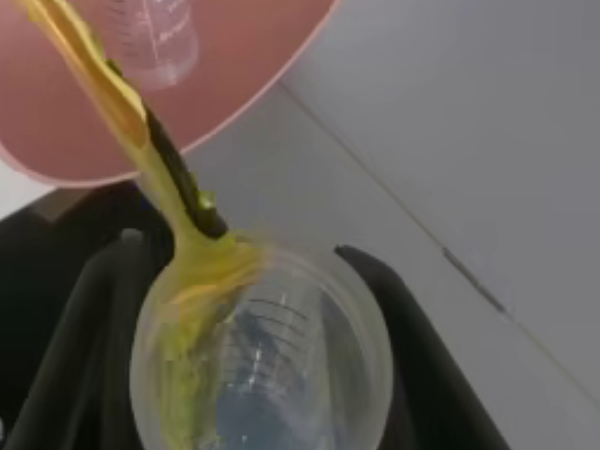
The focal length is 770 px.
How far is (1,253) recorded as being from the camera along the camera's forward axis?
0.888 metres

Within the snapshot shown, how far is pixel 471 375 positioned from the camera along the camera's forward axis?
0.472 m

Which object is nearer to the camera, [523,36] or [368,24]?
[523,36]

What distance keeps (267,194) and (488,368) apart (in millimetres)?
199

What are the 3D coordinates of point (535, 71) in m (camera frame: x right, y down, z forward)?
(0.092, -0.060, 0.332)

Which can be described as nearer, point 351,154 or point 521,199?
point 521,199

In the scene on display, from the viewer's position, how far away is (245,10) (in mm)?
291

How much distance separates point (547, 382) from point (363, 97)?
0.179 meters

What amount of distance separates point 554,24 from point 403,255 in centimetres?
18.1

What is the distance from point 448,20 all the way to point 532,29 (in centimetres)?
4.2

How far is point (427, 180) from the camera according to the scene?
1.372 feet

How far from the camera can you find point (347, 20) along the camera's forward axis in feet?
1.316

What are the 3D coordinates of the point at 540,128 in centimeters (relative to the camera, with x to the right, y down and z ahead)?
(9.8, -3.9, 34.4)

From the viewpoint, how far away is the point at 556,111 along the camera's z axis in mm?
334

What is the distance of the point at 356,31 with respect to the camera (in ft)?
1.309

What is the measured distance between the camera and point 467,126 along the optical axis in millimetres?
376

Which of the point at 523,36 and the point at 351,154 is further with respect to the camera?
the point at 351,154

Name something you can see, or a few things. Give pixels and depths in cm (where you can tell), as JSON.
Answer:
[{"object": "pink bowl", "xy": [250, 36], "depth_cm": 29.3}, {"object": "yellow-pigment test tube", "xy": [262, 413]}]
